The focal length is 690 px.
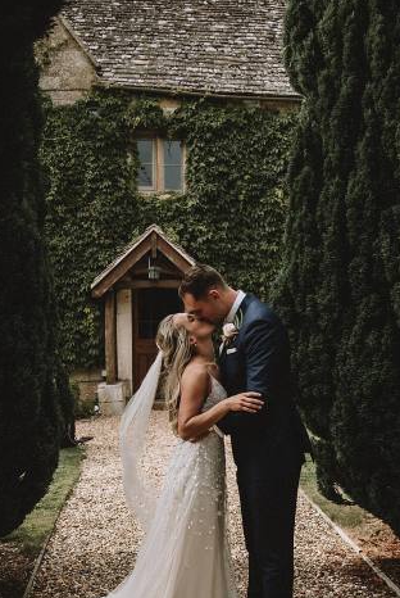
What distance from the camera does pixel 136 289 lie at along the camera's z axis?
15282 mm

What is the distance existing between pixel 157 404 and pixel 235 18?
963 cm

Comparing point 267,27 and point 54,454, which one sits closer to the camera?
point 54,454

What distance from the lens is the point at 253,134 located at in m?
15.2

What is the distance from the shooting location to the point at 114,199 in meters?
14.9

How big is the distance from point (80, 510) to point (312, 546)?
2.64 meters

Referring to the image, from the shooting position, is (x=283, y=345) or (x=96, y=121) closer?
(x=283, y=345)

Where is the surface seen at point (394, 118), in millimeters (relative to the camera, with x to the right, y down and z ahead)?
(1244, -1154, 4458)

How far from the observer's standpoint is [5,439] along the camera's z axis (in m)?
4.54

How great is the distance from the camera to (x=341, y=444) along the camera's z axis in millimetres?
4770

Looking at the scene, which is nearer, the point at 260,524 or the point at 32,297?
the point at 260,524

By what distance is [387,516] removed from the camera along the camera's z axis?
15.2ft

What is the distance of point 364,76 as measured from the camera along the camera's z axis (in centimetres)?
478

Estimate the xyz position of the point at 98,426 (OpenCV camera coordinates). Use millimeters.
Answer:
(-1931, 2417, 13090)

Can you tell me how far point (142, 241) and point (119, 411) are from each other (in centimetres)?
356

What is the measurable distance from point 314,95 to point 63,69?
1078 cm

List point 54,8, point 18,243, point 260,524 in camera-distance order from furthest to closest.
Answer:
1. point 18,243
2. point 260,524
3. point 54,8

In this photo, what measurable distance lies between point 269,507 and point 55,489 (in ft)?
16.9

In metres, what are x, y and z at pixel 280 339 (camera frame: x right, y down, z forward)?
(0.45, 0.23, 3.93)

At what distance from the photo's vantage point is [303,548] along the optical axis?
6021 millimetres

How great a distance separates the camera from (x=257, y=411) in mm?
3743

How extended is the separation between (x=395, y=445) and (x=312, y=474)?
5171 mm

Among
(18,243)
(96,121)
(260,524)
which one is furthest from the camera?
(96,121)
